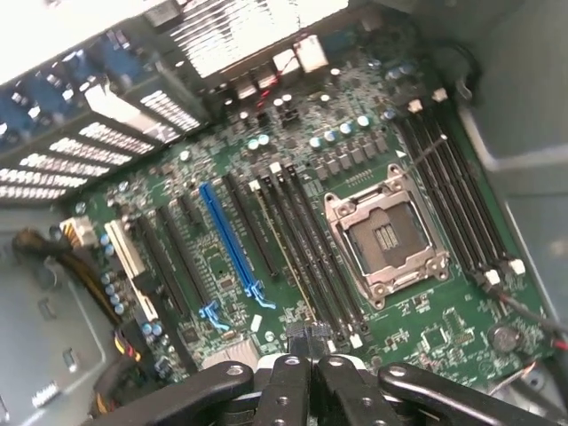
Input: Find the distance between the motherboard at (223, 160) and the camera.
A: 95cm
B: 52cm
C: 29cm
Output: C
Input: Which is nearest the camera out of point (98, 148) and point (261, 261)?
A: point (261, 261)
B: point (98, 148)
Output: B
Input: Tell me the distance between the camera and point (16, 287).
A: 48cm
B: 22cm
C: 104cm
Output: B
Input: Distance of point (228, 149) relative to the motherboard at (223, 160)?
Output: 1cm.
Input: Work out how far the empty processor socket at (381, 236) is from the camera's viewpoint.
A: 54cm
B: 28cm
C: 200cm
D: 104cm
Output: B
